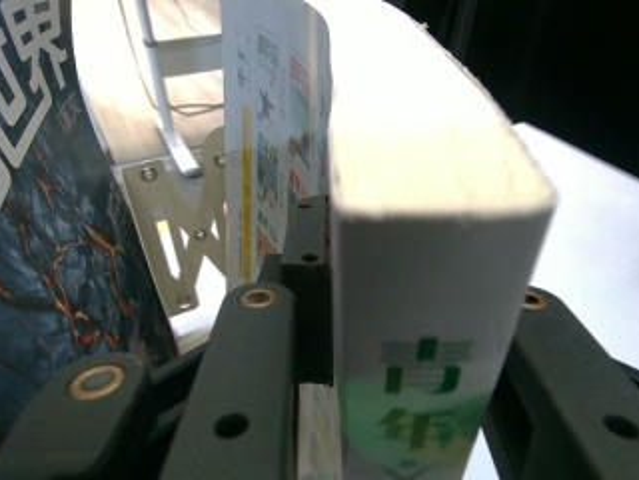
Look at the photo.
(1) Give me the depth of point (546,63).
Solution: The camera is 1.424 m from point (546,63).
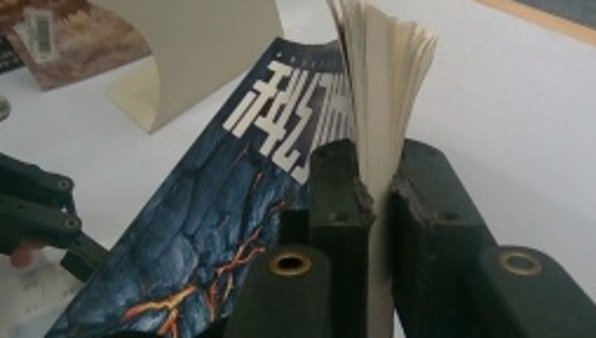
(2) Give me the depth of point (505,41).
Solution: The camera is 0.379 m from point (505,41).
